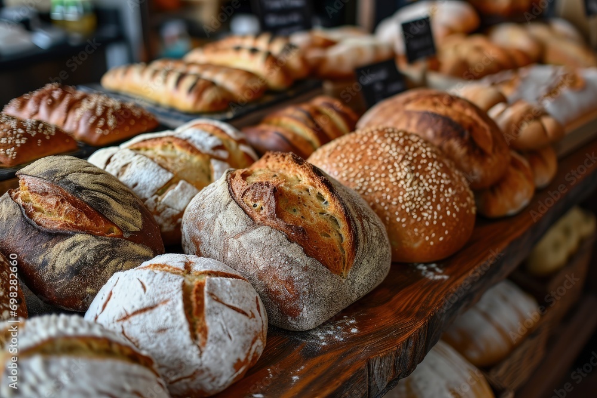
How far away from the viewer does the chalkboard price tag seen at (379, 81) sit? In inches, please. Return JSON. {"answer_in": 51.5}
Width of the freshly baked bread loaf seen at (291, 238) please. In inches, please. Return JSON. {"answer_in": 7.3}
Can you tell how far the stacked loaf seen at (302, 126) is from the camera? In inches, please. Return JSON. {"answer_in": 45.1}
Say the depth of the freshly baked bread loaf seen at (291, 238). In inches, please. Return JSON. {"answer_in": 33.3}
